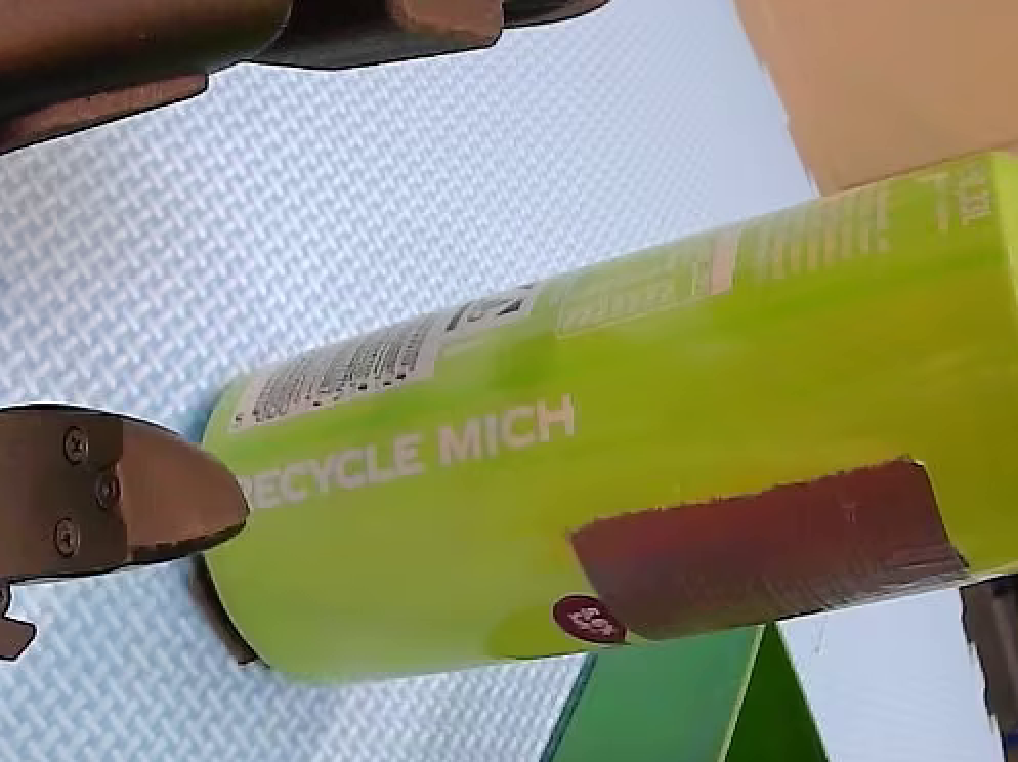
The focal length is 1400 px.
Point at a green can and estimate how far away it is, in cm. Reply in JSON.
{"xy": [846, 398], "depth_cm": 16.0}
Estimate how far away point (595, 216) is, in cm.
39.1
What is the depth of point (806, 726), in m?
0.326
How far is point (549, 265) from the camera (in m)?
0.358
